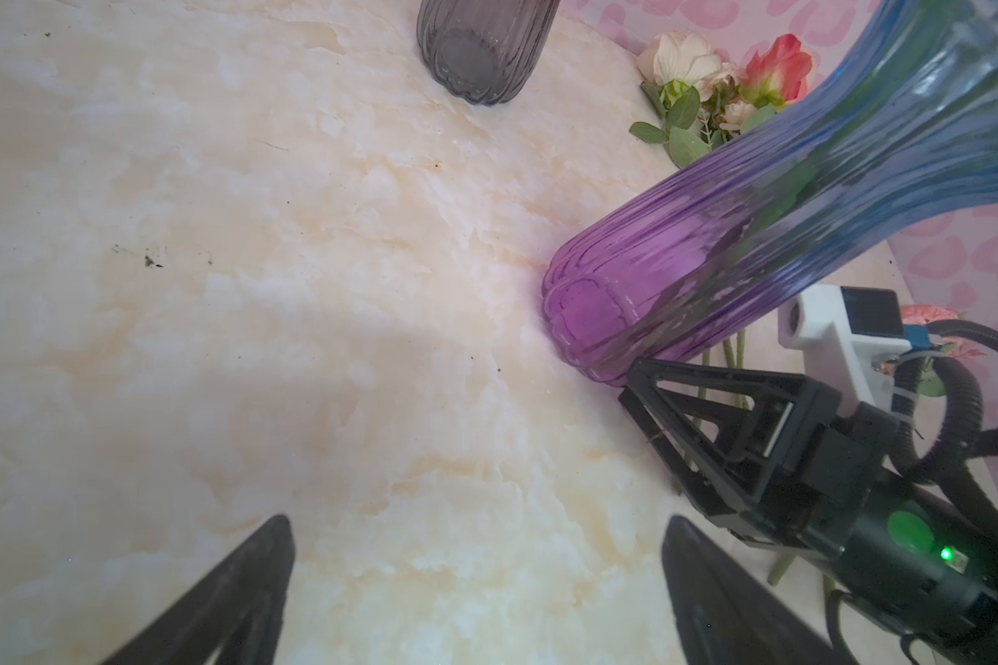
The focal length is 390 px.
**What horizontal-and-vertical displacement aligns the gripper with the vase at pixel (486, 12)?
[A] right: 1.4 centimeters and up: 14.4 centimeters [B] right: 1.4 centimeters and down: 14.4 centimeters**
A

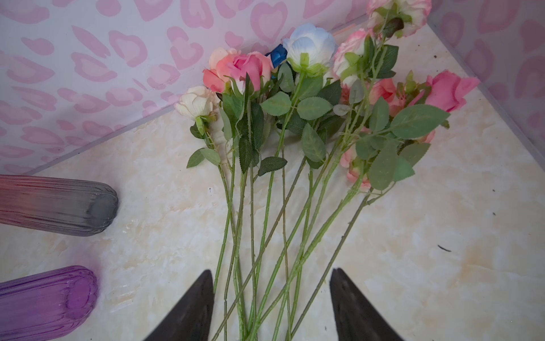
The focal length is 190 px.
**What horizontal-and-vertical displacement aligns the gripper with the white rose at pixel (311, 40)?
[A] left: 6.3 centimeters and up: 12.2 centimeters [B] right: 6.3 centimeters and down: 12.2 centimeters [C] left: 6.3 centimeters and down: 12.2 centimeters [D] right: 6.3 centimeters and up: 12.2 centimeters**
D

